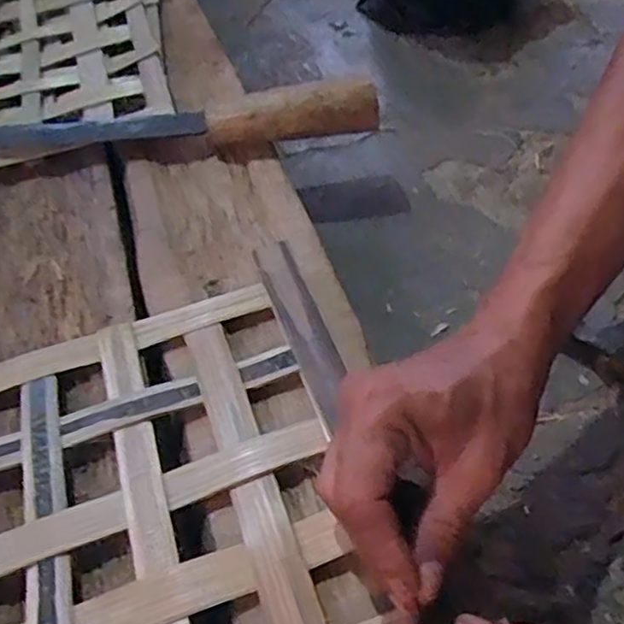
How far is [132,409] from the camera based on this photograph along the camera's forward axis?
353 mm

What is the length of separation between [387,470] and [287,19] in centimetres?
65.6

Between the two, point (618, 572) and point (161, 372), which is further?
point (161, 372)

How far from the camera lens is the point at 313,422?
336 millimetres

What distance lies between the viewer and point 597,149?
0.979ft

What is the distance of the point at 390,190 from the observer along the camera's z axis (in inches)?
21.67

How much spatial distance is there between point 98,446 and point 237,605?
11.7 cm

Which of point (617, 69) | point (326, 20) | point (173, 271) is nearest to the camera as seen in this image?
point (617, 69)

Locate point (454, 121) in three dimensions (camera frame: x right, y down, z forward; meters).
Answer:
(0.134, -0.178, 0.611)

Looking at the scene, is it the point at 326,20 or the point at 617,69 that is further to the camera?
the point at 326,20

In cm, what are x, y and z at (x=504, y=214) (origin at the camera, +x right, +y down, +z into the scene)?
(15.5, -7.8, 51.8)

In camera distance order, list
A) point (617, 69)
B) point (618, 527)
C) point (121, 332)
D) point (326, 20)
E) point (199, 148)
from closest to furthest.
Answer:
point (617, 69)
point (618, 527)
point (121, 332)
point (199, 148)
point (326, 20)

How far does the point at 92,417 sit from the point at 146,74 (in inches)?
13.68

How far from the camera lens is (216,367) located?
1.214 feet

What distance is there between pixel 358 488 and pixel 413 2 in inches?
23.12

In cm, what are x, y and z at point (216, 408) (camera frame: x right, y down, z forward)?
(-5.2, 5.3, 35.4)

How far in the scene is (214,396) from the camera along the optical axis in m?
0.36

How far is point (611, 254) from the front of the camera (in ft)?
0.95

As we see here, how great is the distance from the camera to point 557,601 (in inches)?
12.66

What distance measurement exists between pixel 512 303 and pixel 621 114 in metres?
0.10

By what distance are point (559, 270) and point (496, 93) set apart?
1.325ft

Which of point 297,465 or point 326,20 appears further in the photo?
point 326,20

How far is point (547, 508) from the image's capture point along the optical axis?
14.02 inches
